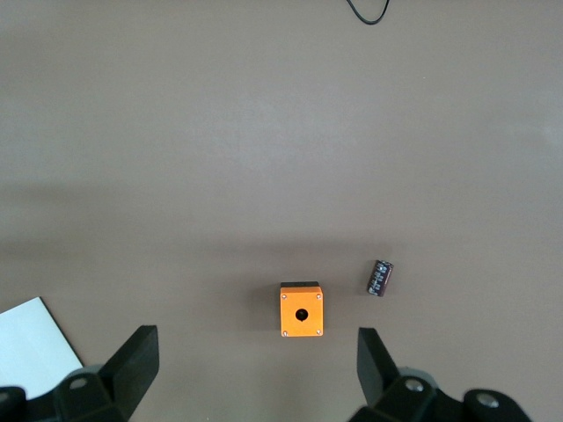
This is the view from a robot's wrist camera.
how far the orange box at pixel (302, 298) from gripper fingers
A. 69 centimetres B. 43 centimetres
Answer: B
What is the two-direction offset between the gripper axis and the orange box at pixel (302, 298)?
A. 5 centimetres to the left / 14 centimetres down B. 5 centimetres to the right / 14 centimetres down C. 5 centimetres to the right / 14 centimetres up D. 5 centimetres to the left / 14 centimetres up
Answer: B
